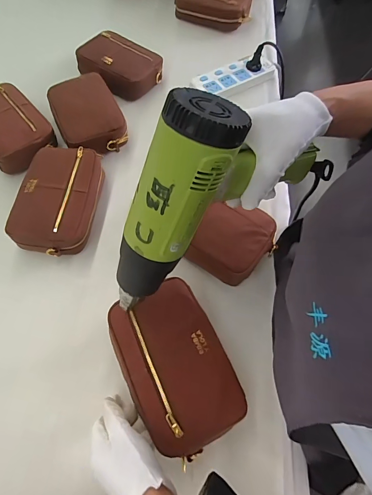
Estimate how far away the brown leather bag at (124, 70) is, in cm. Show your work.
Edges: (79, 46), (157, 84)
Real span: about 20.0 cm
Span in pixels = sqrt((157 - 79)^2 + (84 - 46)^2) = 87 px
Focal length: about 310 px
Depth = focal length * real span / span in pixels = 310 * 20.0 / 87 = 71.3 cm
